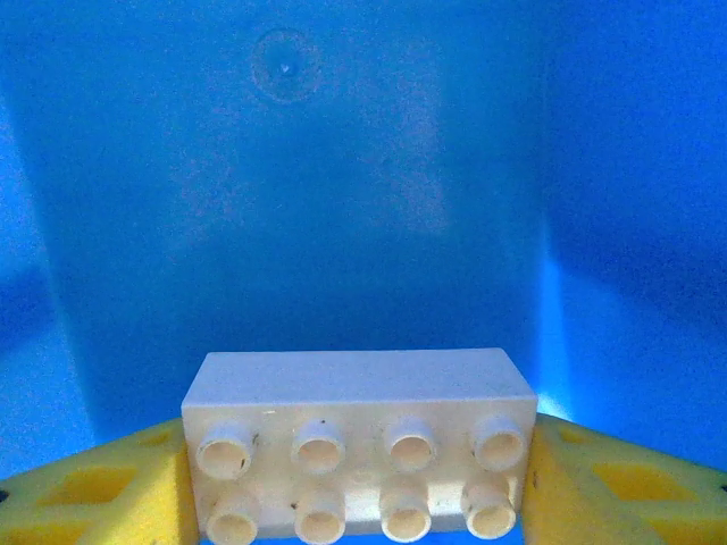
Q1. Which of the tray floor at (341, 204) or the surface at (207, 497) is the shorter distance from the camera?
A1. The surface at (207, 497)

Q2. How far off is the surface at (67, 478) from whoever took this picture? Use meters.
A2. 0.07m

Q3. How much larger is the depth of the surface at (325, 73) than that of the surface at (686, 499)? Use meters.
A3. 0.04m

Q4. Estimate how far the cream brick at (358, 454) lies from the surface at (31, 278) in the physical scene. Use meters.
A4. 0.08m

